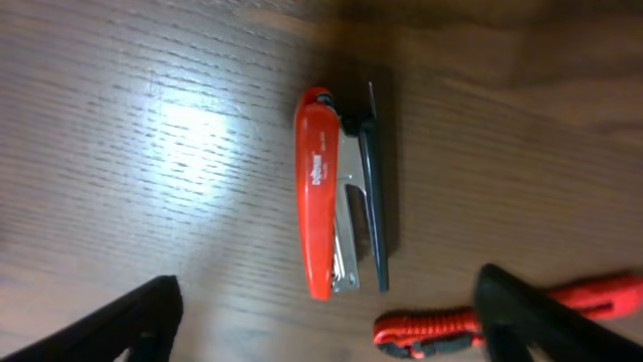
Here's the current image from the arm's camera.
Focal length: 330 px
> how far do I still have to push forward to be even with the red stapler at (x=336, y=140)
1.5 inches
